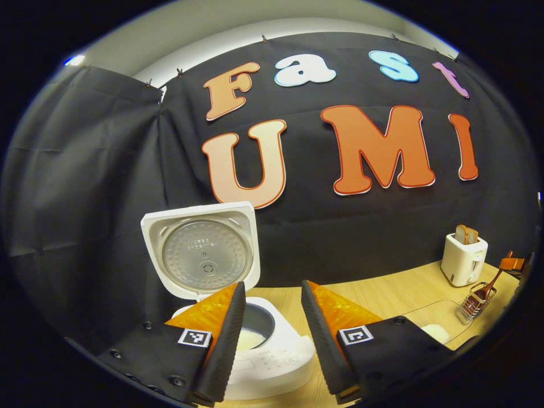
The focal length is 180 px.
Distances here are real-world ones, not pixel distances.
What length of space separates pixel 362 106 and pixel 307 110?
0.586 ft

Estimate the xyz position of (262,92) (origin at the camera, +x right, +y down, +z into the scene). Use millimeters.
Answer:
(-32, -474, 560)

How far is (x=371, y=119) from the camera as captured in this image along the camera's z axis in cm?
43.4

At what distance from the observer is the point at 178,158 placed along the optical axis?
0.750m

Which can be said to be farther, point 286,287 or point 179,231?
point 286,287

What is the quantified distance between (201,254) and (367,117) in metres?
0.617

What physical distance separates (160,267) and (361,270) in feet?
2.120

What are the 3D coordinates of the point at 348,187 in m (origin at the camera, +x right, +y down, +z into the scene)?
(0.226, -0.055, 0.503)

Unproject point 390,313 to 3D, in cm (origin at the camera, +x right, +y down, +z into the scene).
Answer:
(36.5, 37.5, 36.8)

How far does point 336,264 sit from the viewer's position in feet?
1.929

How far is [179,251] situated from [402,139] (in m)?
0.682

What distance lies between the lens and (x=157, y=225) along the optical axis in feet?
1.014

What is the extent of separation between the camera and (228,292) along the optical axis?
122 mm

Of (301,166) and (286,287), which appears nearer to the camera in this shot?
(301,166)

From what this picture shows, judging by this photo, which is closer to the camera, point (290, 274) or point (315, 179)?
point (315, 179)

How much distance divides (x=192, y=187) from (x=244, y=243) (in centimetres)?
48.8

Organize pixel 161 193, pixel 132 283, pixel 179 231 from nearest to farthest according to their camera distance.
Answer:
pixel 179 231, pixel 132 283, pixel 161 193

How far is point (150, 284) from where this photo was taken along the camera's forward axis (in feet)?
1.802

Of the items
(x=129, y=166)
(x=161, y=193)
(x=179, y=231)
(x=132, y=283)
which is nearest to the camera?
(x=179, y=231)

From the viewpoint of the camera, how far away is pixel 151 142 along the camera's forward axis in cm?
71.6

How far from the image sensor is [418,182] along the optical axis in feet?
1.399

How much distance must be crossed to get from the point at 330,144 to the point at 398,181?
24.4cm

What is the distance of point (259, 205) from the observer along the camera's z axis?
0.588 metres
